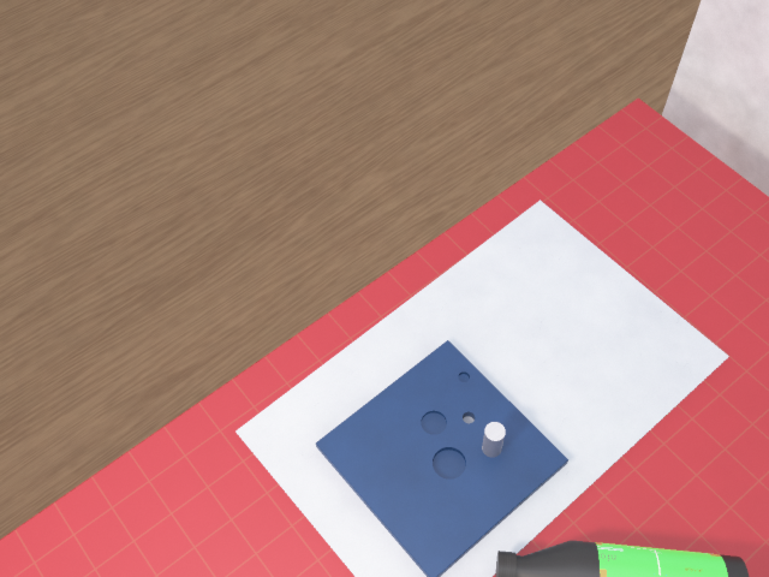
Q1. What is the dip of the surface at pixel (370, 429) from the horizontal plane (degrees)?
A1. 0

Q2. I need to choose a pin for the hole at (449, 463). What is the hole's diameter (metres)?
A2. 0.028

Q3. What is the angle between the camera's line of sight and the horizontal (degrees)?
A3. 58

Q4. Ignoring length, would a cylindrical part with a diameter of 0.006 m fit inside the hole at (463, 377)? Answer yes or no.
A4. Yes

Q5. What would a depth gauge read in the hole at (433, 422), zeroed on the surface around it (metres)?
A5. 0.004

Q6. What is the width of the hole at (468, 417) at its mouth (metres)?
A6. 0.011

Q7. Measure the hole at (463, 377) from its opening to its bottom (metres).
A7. 0.004

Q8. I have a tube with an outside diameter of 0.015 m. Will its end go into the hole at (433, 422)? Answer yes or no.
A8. Yes

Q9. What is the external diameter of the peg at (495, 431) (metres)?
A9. 0.016

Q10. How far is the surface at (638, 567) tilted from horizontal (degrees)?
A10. 12

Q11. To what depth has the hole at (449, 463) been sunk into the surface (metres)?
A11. 0.006

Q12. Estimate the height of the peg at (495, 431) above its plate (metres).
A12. 0.036

